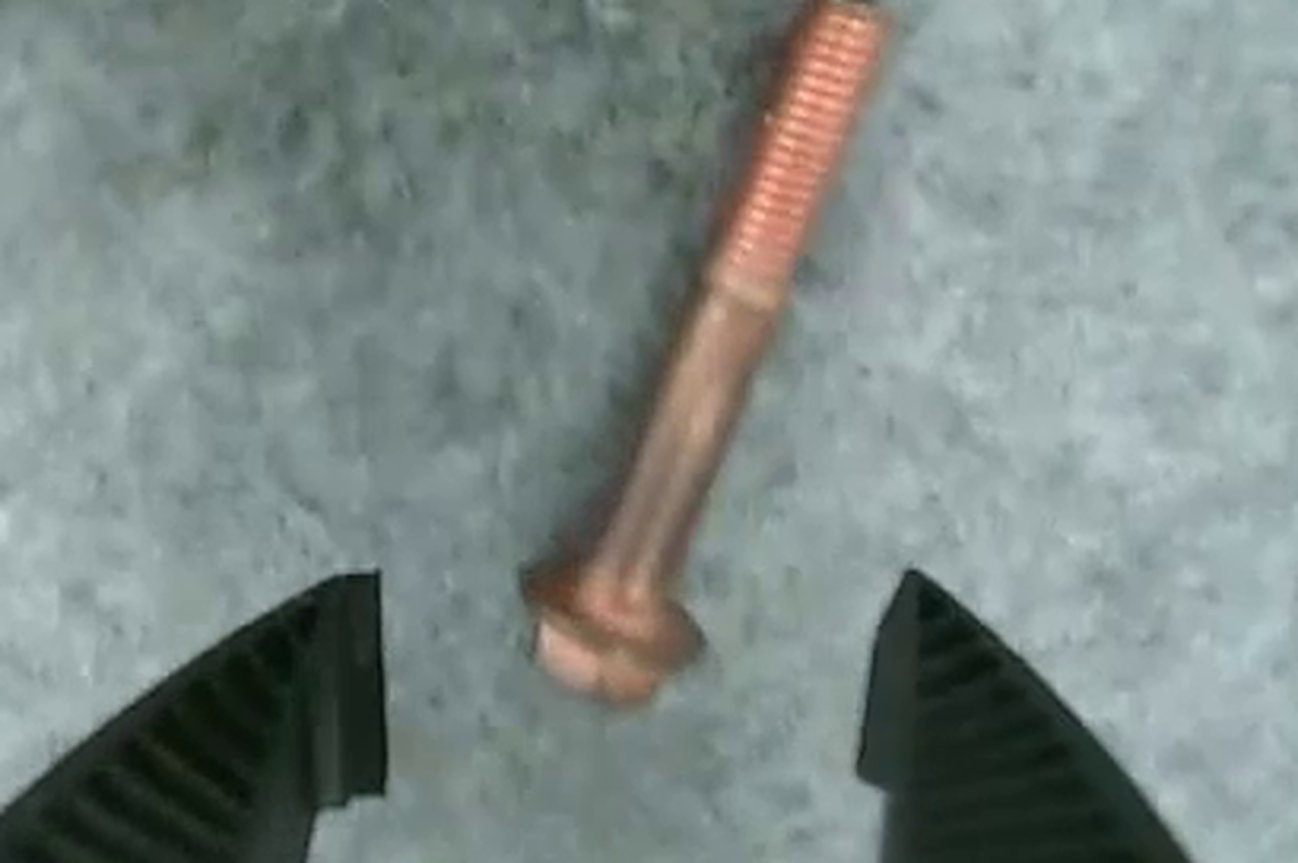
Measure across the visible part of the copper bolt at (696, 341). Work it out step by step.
Actual span: about 7.4 cm
Edge pixels: (585, 693), (803, 7)
Span in pixels = sqrt((803 - 585)^2 + (693 - 7)^2) = 720 px
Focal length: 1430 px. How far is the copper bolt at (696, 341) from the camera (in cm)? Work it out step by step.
Distance = focal length * actual span / span in pixels = 1430 * 7.4 / 720 = 14.7 cm
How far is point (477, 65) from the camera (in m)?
0.146
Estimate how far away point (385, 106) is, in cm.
14.8
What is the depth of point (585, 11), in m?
0.144
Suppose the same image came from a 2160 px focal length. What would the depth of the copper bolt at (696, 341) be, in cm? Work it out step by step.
Distance = focal length * actual span / span in pixels = 2160 * 7.4 / 720 = 22.2 cm
